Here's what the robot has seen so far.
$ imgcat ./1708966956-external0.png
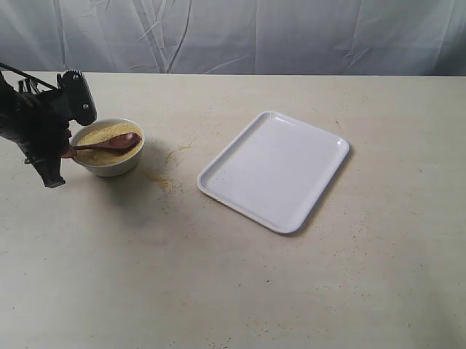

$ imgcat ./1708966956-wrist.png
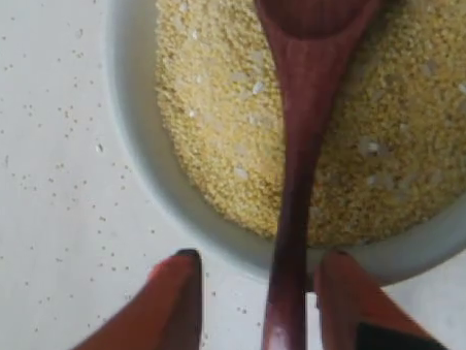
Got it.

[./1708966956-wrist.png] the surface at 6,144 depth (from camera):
274 mm
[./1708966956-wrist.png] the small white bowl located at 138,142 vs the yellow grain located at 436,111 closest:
the yellow grain
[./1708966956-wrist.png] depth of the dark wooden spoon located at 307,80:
125 mm
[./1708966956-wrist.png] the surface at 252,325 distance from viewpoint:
204 mm
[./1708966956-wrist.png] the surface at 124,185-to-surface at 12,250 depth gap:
48 mm
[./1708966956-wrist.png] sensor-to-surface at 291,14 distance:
125 mm
